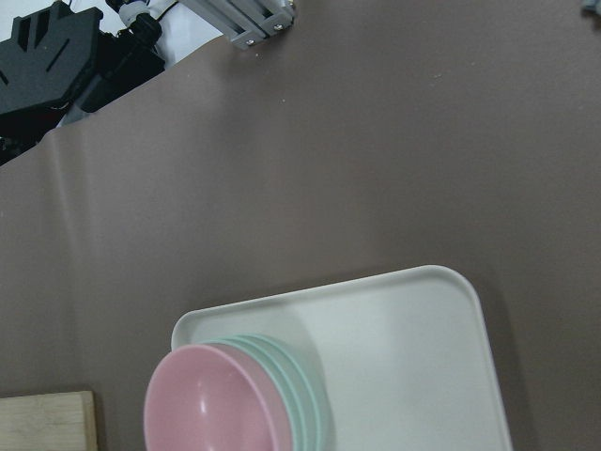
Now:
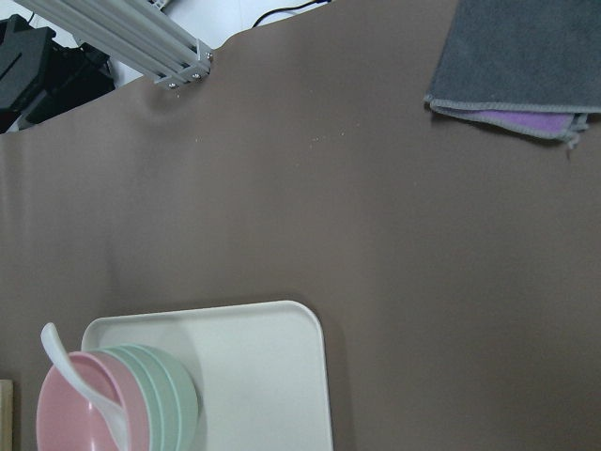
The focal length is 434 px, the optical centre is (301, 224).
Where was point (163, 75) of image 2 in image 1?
[242, 30]
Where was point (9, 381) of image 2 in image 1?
[89, 393]
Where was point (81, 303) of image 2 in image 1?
[163, 298]
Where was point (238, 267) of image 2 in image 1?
[352, 235]
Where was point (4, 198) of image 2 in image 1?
[63, 197]
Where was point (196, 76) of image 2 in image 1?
[279, 27]
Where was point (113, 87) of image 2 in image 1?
[164, 69]
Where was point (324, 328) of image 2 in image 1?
[479, 293]
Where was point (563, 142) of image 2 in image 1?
out of view
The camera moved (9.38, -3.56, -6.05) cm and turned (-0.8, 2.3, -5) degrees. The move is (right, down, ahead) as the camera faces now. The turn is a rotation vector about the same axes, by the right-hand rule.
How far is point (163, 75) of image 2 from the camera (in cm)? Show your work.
Same point in image 1: (242, 30)
Lens distortion: small
Without the rotation = (242, 30) rotated by (0.8, -2.3, 5) degrees = (241, 16)
Shift in x = 241 - 163 = 78 px
Pixels from centre = 241 - 301 = -60 px
Depth = (focal length * move right - pixels from centre * move ahead) / shift = (434 * 9.38 - (-60) * (-6.05)) / 78 = (4070.92 - 363) / 78 = 3707.92 / 78 = 47.5 cm
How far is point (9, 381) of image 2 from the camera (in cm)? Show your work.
Same point in image 1: (89, 393)
Lens distortion: small
Without the rotation = (89, 393) rotated by (0.8, -2.3, 5) degrees = (54, 369)
Shift in x = 54 - 9 = 45 px
Pixels from centre = 54 - 301 = -247 px
Depth = (focal length * move right - pixels from centre * move ahead) / shift = (434 * 9.38 - (-247) * (-6.05)) / 45 = (4070.92 - 1494.35) / 45 = 2576.57 / 45 = 57.3 cm
